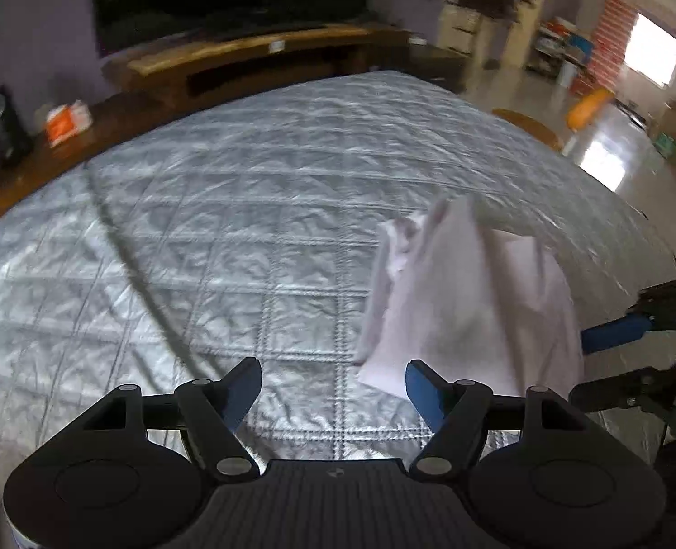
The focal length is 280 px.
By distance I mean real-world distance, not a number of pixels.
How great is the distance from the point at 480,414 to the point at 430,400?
3.1 cm

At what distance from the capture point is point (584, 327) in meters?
0.212

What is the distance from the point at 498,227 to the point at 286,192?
0.217m

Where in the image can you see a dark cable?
(124, 257)

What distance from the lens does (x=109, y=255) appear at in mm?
223

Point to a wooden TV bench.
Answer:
(246, 58)

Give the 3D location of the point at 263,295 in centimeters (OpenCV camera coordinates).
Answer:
(-5.2, 1.4, 20.8)

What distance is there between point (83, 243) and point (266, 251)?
8.04 inches

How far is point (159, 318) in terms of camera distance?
188 millimetres

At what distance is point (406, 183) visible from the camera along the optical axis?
311 millimetres

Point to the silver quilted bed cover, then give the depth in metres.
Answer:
(246, 211), 0.262 metres

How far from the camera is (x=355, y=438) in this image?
0.153 metres

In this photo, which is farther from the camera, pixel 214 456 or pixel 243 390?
pixel 243 390

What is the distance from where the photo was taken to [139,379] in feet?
0.523

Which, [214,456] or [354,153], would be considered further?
[354,153]

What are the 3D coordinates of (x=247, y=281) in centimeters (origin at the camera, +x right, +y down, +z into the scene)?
(-6.6, 0.5, 21.4)

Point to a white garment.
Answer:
[464, 302]

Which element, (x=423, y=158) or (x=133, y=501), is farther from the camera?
(x=423, y=158)

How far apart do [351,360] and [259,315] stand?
0.068 meters

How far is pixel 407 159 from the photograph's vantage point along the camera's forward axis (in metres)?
0.346

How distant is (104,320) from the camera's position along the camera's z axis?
182 millimetres
